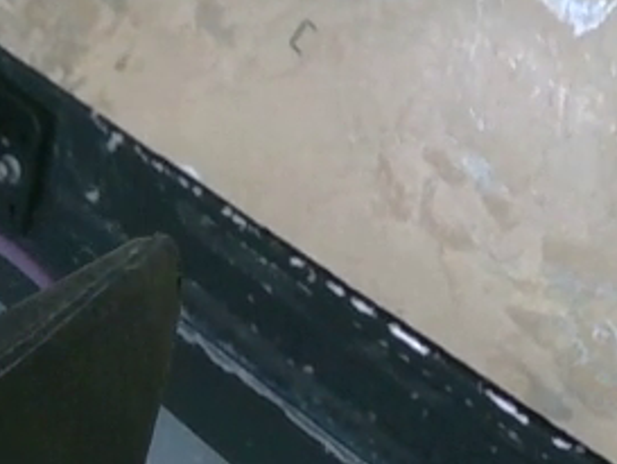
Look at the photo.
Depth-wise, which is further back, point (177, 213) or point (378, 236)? point (177, 213)
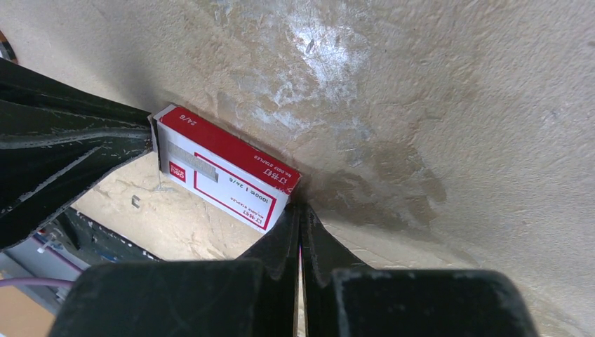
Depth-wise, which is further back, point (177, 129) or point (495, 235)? point (177, 129)
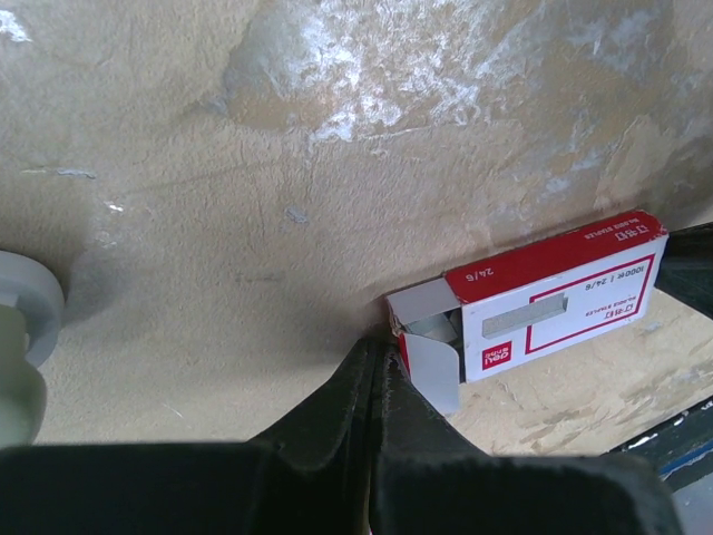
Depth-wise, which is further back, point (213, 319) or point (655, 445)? point (655, 445)
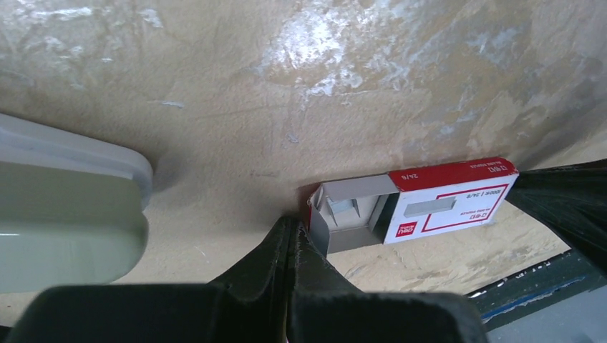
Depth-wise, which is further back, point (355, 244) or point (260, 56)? point (355, 244)
